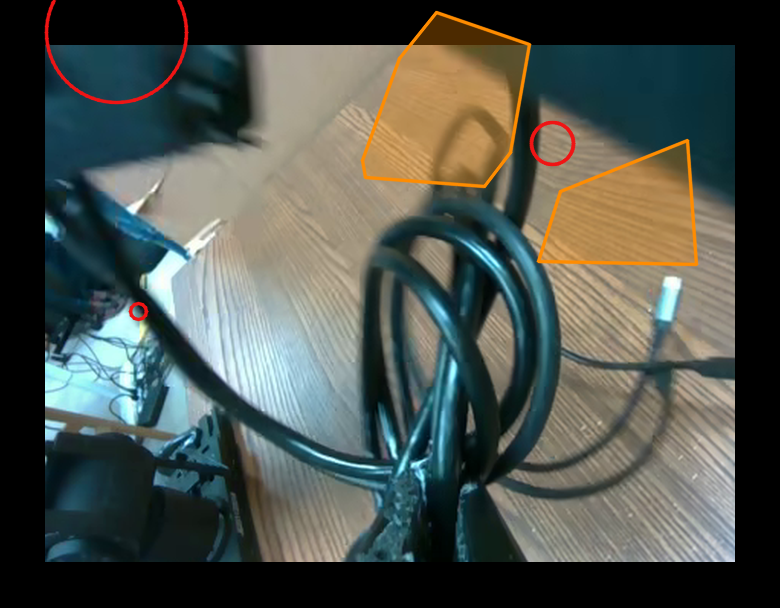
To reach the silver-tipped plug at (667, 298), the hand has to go right.
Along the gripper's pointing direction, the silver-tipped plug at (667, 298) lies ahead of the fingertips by 0.247m.
